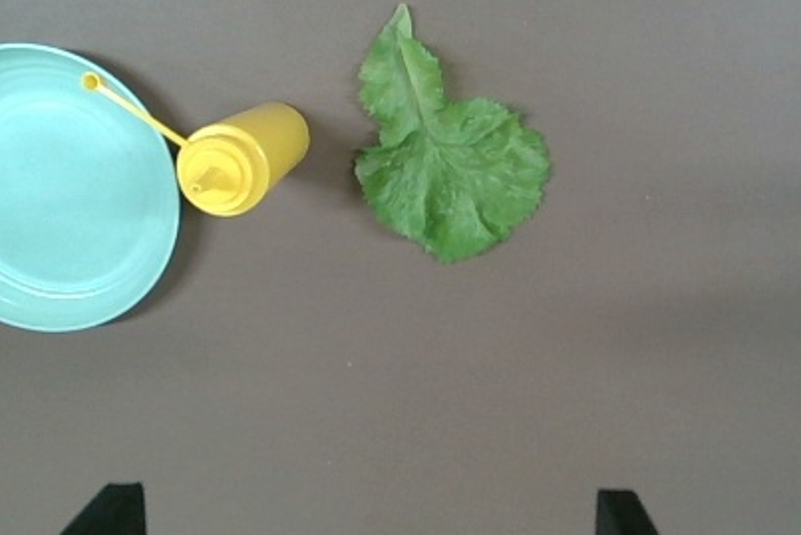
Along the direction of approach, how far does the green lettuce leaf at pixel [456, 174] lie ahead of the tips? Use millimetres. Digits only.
362
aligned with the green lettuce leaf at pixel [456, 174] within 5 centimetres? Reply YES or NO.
NO
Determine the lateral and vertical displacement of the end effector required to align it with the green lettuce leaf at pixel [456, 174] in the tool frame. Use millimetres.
33 right, 53 up
